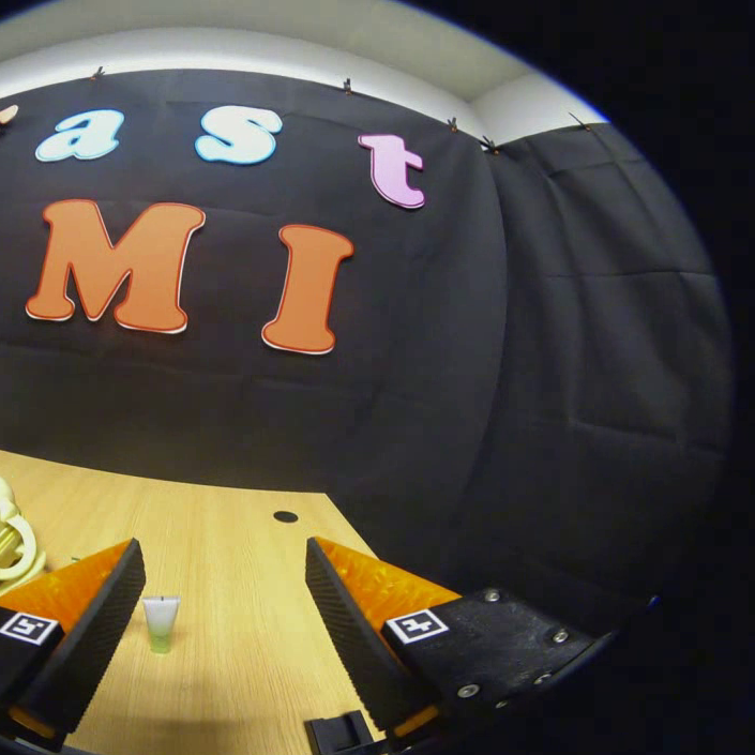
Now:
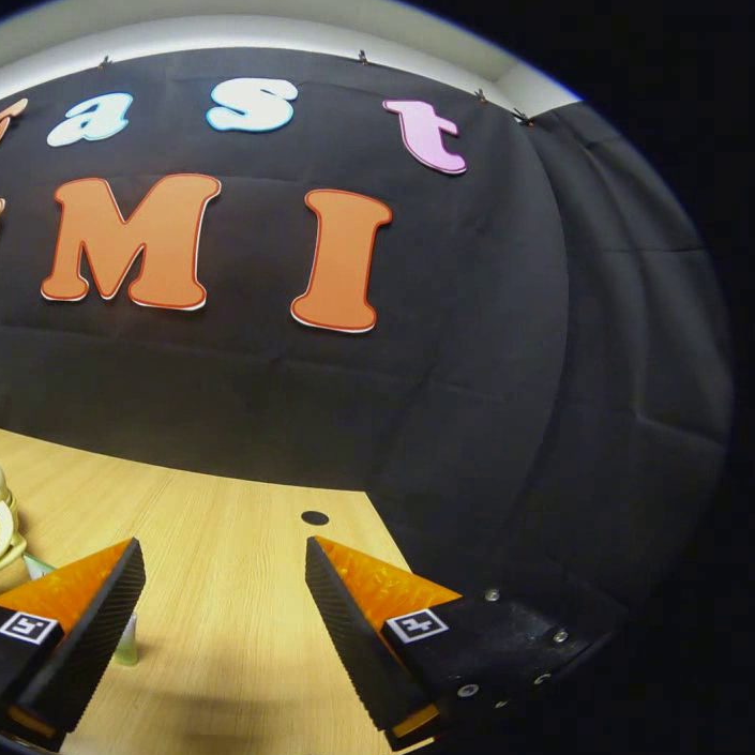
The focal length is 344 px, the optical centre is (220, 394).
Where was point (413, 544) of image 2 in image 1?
[375, 538]
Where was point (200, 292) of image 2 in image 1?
[182, 317]
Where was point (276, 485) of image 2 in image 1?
[246, 490]
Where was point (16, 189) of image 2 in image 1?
[2, 202]
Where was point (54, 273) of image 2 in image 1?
[39, 292]
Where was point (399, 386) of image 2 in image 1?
[354, 399]
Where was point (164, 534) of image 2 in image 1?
[156, 537]
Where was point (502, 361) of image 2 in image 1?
[446, 376]
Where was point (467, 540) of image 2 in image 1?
[421, 531]
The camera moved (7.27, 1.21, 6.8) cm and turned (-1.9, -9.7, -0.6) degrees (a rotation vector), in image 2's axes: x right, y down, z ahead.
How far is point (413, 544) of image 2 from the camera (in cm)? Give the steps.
Same point in image 1: (375, 538)
Lens distortion: too large to triangulate
Depth ≈ 64.2 cm
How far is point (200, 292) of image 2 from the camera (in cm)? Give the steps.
Same point in image 1: (182, 317)
Lens distortion: too large to triangulate
Depth ≈ 59.3 cm
